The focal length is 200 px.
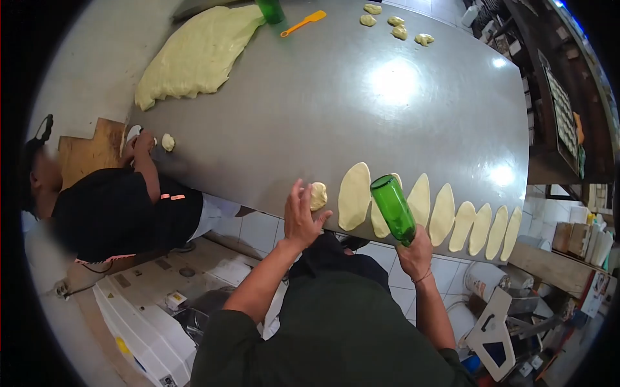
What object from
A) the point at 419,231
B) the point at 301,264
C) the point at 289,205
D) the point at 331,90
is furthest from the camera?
the point at 301,264

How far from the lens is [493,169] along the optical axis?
1.562 feet

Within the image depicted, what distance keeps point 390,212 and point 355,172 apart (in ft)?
0.536

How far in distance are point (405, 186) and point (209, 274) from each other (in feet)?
4.075

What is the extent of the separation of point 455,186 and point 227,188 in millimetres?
707

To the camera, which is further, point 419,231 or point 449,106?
point 449,106

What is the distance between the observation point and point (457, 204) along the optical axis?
1.625 feet

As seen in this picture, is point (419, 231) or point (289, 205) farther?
point (289, 205)

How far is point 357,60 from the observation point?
51.0 centimetres

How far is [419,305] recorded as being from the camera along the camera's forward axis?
0.368 metres

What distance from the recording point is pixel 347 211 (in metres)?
0.531

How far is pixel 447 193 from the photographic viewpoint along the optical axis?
0.496 m

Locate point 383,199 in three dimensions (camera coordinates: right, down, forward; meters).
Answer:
(0.116, 0.007, 0.392)

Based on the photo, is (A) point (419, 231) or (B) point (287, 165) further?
(B) point (287, 165)

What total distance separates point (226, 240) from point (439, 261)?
5.770 ft

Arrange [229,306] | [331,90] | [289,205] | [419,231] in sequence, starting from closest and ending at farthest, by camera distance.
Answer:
[229,306] < [419,231] < [289,205] < [331,90]

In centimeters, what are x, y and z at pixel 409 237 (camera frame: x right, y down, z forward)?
(18.7, 9.2, 41.3)

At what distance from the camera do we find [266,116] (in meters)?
0.557

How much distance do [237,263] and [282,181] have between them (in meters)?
1.044

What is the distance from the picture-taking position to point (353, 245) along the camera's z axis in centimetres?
126.9

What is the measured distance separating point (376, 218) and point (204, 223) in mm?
682

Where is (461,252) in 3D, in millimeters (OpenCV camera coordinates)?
(428, 178, 500)

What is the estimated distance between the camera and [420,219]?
51.0 centimetres
